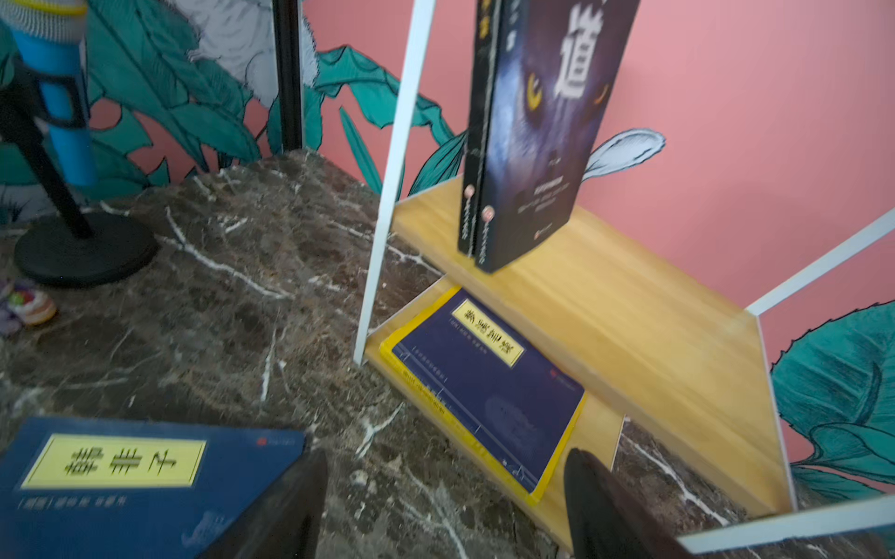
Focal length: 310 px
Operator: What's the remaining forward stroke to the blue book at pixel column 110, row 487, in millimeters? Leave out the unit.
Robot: 80
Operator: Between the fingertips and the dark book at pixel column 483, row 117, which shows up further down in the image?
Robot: The fingertips
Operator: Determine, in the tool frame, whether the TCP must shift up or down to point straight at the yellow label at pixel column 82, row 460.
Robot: down
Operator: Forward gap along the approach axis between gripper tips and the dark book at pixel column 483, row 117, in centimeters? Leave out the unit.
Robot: 13.3
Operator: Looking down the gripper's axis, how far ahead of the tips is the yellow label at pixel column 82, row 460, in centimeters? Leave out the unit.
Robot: 9.0
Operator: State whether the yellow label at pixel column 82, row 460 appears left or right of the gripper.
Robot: left
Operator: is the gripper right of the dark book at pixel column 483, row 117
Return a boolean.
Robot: False
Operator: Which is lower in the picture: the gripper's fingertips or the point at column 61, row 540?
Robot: The point at column 61, row 540
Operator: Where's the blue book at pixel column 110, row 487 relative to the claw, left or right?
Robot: left
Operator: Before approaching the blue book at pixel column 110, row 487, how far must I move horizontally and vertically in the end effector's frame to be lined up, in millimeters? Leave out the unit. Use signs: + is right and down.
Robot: -235, 130
